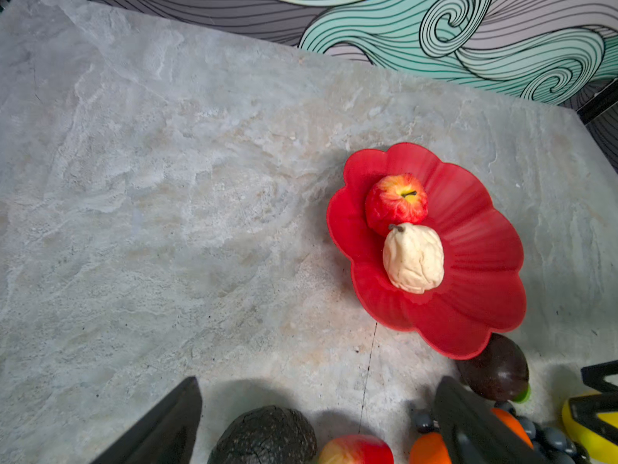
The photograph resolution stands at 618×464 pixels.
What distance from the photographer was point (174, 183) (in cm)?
31.4

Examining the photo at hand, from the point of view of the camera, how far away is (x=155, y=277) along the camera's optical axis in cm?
26.4

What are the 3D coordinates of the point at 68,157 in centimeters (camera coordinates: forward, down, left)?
(30.0, -7.7, 26.7)

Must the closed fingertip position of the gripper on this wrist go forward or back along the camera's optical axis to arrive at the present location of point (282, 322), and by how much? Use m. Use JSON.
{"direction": "forward", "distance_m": 0.177}

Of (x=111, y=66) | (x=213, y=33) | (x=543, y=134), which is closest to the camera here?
(x=111, y=66)

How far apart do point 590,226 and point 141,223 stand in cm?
70.9

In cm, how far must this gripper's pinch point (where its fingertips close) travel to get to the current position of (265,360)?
17.6

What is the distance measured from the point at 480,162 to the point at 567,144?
0.287 metres

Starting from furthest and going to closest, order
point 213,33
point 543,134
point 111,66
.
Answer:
point 543,134 → point 213,33 → point 111,66

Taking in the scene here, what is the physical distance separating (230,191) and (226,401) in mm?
211

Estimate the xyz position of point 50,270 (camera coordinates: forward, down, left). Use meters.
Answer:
(0.248, 0.034, 0.239)

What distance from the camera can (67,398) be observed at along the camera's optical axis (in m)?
0.211

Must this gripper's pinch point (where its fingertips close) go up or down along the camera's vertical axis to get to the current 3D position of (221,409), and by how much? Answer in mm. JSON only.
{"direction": "down", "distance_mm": 93}

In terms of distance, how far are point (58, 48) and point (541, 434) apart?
2.291 ft

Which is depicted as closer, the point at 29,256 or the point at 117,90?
the point at 29,256

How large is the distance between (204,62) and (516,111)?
2.114 ft

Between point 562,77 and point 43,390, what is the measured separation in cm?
99.9

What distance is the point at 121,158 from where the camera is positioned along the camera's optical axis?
0.314 m

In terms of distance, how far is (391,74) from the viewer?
52.0 cm

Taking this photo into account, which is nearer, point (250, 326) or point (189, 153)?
point (250, 326)

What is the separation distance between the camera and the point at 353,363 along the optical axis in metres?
0.266

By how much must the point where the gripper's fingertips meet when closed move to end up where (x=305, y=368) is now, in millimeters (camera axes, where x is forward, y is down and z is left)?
(163, 73, 6)

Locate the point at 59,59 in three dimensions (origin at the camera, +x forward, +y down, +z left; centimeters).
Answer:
(35.8, -21.1, 32.7)

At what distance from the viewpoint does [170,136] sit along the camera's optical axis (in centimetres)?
34.2

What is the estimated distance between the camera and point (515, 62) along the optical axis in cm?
56.3

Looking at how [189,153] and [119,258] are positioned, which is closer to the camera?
[119,258]

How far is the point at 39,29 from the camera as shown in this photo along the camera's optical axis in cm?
37.3
